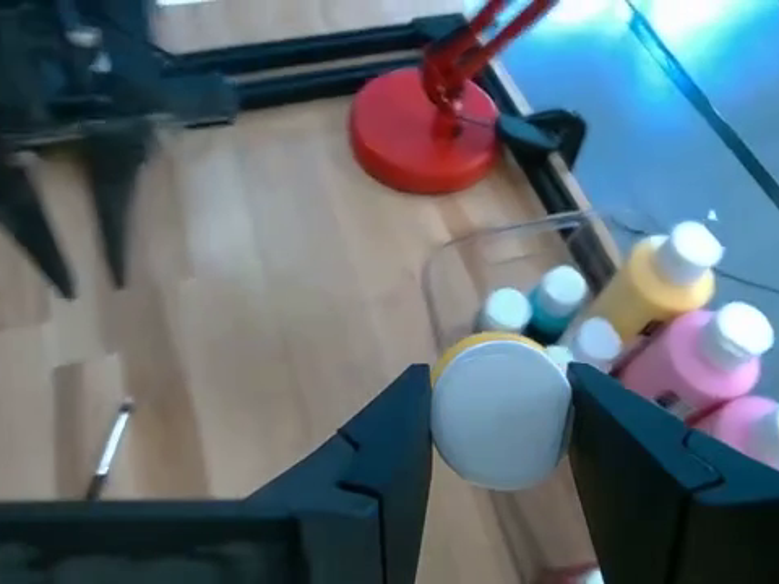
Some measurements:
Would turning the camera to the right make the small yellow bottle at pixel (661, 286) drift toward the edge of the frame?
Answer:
no
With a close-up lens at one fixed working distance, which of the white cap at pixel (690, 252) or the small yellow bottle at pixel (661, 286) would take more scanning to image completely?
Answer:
the small yellow bottle
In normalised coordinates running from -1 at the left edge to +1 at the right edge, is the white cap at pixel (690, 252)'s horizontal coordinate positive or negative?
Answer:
positive
